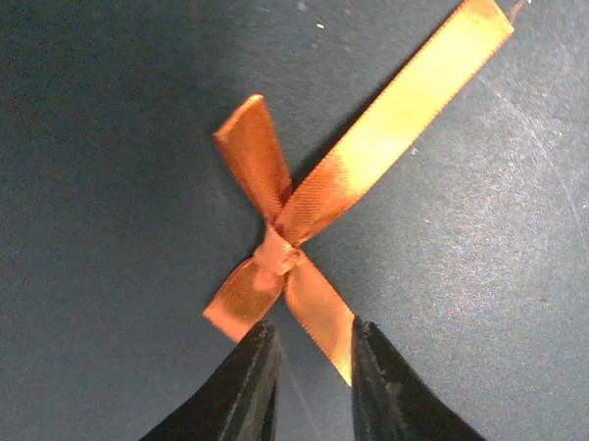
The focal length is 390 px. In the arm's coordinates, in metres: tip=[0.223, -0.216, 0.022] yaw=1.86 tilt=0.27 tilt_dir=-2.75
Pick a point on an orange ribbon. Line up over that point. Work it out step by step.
Orange ribbon: at (477, 28)
Where the gripper would land: (319, 320)
Offset right in the picture ≈ 0.038 m
Offset up in the picture ≈ 0.075 m
Picture right, in the arm's axes = (cos(yaw), sin(yaw)) = (cos(1.86), sin(1.86)) = (-0.285, 0.958)
Picture up, in the arm's axes = (-sin(yaw), cos(yaw)) = (-0.958, -0.285)
Move = offset right × picture right + offset up × picture up = 0.038 × (-0.285, 0.958) + 0.075 × (-0.958, -0.285) = (-0.083, 0.015) m
New position = tip + move = (0.223, -0.216) + (-0.083, 0.015) = (0.140, -0.201) m
Length of the move = √((-0.083)² + 0.015²) = 0.084 m
Lined up to begin with (within 0.02 m)? 0.084 ≥ 0.02, so no
